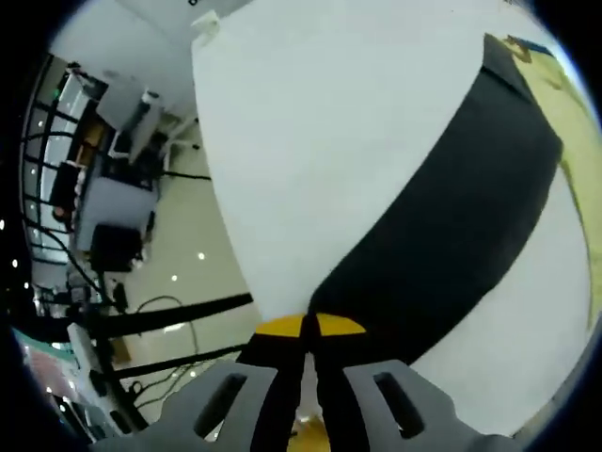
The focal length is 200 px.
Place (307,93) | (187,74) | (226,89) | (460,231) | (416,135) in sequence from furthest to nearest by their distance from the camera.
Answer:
1. (187,74)
2. (226,89)
3. (307,93)
4. (416,135)
5. (460,231)

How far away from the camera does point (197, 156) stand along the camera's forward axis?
1384mm

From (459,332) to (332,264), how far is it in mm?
113

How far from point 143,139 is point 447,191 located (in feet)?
5.489

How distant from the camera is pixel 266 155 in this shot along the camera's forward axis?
0.170 m

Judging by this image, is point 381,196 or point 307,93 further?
point 307,93

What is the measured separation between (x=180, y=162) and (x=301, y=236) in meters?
1.803

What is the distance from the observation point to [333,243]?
0.139m

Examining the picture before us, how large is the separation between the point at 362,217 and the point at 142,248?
2.181m

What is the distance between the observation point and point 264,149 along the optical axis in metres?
0.172

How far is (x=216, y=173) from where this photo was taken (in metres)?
0.188

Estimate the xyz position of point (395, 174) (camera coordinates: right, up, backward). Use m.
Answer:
(0.065, 0.037, -0.131)

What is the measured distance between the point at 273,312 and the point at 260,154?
0.448 feet

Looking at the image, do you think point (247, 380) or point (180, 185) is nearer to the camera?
point (247, 380)

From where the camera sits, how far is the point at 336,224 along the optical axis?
141 millimetres

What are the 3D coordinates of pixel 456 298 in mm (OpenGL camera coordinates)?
(98, -46, -96)

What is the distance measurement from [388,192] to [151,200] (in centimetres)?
195.3

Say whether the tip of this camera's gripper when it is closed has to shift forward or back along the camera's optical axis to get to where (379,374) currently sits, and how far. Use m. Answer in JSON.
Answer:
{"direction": "back", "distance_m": 0.072}

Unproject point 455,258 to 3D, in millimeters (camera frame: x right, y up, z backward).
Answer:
(97, -21, -101)

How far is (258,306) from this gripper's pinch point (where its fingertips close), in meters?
0.047

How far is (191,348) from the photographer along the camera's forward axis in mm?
1180

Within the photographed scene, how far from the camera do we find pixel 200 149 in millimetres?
1384

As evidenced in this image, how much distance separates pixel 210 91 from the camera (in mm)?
230

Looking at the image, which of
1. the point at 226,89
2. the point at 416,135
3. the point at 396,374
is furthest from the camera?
the point at 226,89

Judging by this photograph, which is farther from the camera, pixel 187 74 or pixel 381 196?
pixel 187 74

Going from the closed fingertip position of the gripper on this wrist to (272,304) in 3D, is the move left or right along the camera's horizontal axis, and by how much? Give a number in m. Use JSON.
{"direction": "left", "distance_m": 0.023}

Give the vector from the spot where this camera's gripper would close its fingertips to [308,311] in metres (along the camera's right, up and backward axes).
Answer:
(0.005, -0.009, -0.007)
